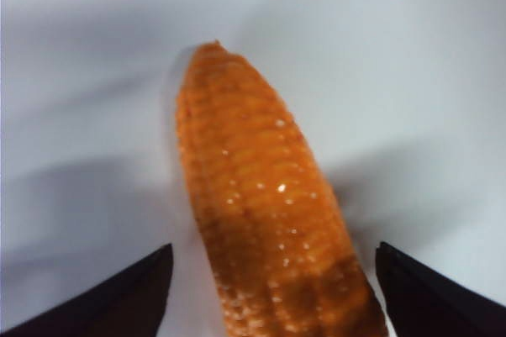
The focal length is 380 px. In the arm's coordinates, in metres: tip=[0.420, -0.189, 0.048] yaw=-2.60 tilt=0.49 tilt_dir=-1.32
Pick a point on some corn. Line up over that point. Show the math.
Corn: pixel (269, 230)
Going straight down, the gripper lands at: (275, 256)
Error right in the picture: about -0.006 m
Error up in the picture: about 0.009 m
Picture right, in the arm's axes = (cos(yaw), sin(yaw)) = (cos(-2.60), sin(-2.60)) = (-0.857, -0.516)
Picture up, in the arm's axes = (-sin(yaw), cos(yaw)) = (0.516, -0.857)
Move = error right * picture right + error up * picture up = -0.006 * (-0.857, -0.516) + 0.009 * (0.516, -0.857) = (0.010, -0.005) m
Goal = tip + move = (0.420, -0.189) + (0.010, -0.005) = (0.430, -0.194) m
Distance to move = sqrt(0.010^2 + (-0.005)^2) = 0.011 m
Lined up before the move (within 0.02 m)? 0.011 < 0.02, so yes
